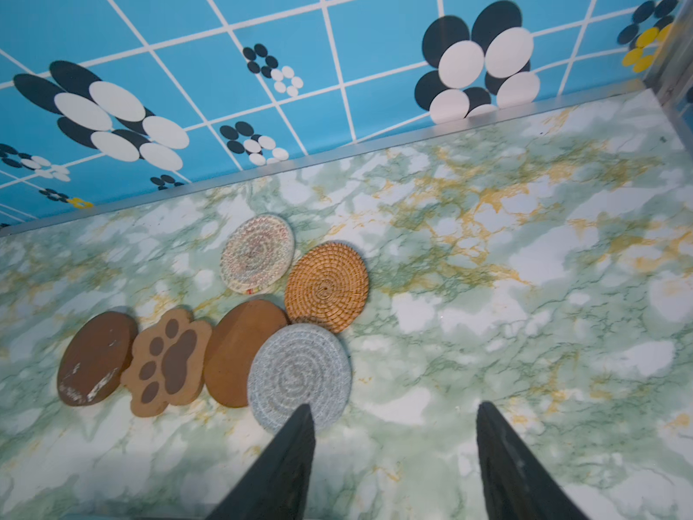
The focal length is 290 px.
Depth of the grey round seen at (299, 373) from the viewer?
31.1 cm
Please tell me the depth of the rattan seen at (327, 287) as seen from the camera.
34.6 cm
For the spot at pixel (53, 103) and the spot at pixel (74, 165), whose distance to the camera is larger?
the spot at pixel (74, 165)
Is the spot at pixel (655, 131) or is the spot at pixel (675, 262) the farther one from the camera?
the spot at pixel (655, 131)
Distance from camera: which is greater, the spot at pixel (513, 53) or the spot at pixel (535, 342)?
the spot at pixel (513, 53)
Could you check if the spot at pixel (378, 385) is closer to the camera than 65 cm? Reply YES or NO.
YES
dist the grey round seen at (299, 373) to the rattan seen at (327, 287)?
9.1 cm
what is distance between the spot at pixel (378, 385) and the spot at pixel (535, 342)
15.4 cm
